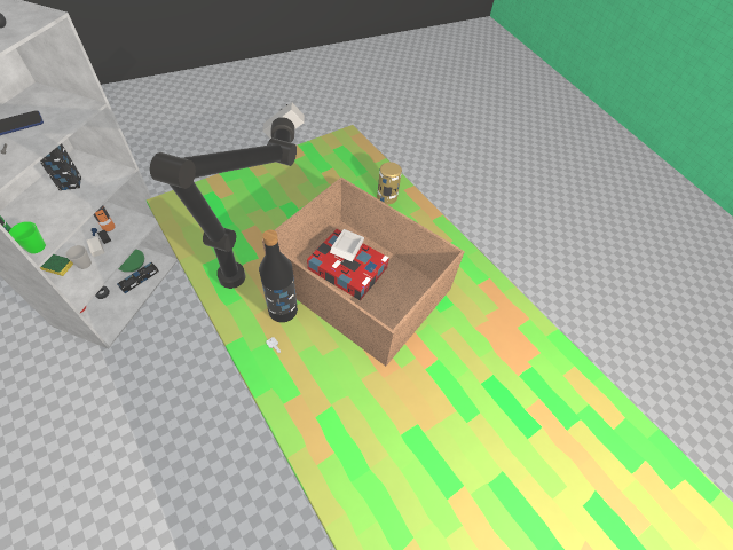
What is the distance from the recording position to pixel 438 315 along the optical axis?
3.957 ft

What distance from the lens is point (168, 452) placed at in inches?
68.93

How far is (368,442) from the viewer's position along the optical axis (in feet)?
3.29

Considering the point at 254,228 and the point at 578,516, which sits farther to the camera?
the point at 254,228

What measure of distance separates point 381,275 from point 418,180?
5.225ft

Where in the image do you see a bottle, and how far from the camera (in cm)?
(277,281), 101.6 cm

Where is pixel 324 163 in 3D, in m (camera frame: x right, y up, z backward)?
(-0.142, 0.378, -1.530)

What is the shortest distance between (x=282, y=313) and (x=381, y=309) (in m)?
0.26

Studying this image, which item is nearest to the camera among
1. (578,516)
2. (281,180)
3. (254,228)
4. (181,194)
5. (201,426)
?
(181,194)

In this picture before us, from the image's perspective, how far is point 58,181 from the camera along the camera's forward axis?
1.67m

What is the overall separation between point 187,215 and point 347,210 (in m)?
0.48

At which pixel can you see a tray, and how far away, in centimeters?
(347, 245), 123.3 centimeters

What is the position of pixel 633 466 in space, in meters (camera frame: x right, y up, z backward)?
(0.596, -0.428, -1.007)

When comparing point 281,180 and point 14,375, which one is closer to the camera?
point 281,180

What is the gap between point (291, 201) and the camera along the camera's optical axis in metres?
1.42

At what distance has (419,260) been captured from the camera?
125.2 cm

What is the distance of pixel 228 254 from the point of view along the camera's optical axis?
1.13 meters

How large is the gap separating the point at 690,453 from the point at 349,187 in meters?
1.81

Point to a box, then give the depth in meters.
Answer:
[347, 270], 1.211 meters

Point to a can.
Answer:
(388,182)

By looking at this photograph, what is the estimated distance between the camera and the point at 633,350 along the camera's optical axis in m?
2.14
